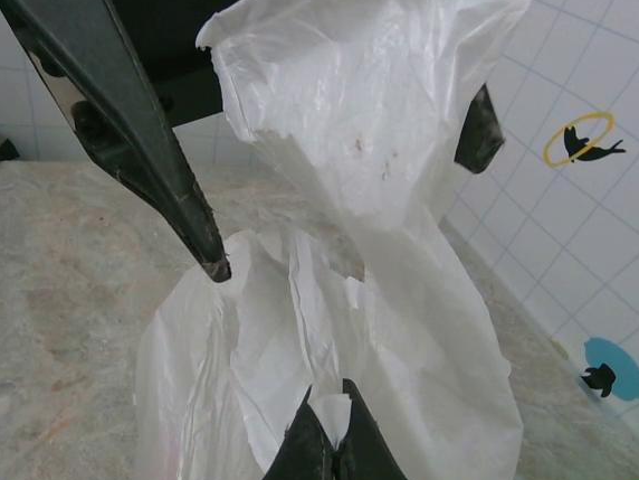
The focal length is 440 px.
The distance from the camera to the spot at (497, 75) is 29 in.
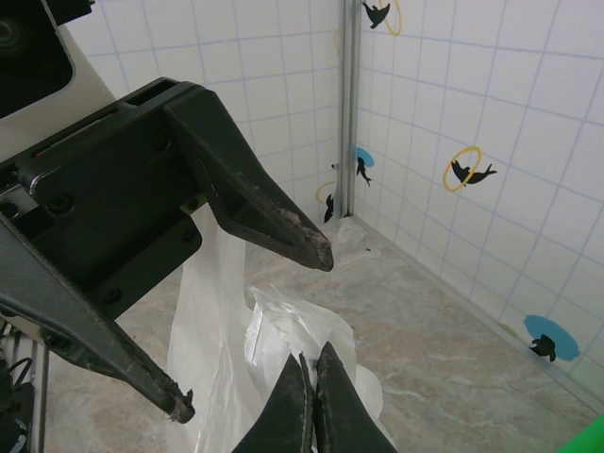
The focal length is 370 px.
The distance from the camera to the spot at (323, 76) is 33 in.
